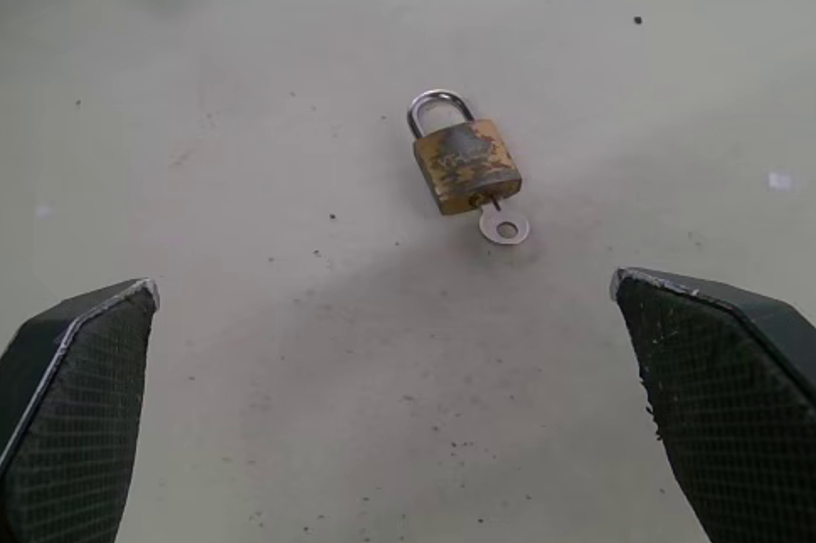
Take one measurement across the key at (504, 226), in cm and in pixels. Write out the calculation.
Actual size ≈ 1.5 cm
Edges: (480, 211), (524, 239)
Size in the image = √((524 − 480)² + (239 − 211)²) = 52 px
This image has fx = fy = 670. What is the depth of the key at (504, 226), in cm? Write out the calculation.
Depth = focal length × actual size / size in the image = 670 × 1.5 / 52 = 19.3 cm
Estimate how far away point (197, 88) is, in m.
0.234
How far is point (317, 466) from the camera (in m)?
0.157
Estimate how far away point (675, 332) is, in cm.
8.6
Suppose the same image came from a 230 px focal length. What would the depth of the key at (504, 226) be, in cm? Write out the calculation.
Depth = focal length × actual size / size in the image = 230 × 1.5 / 52 = 6.6 cm
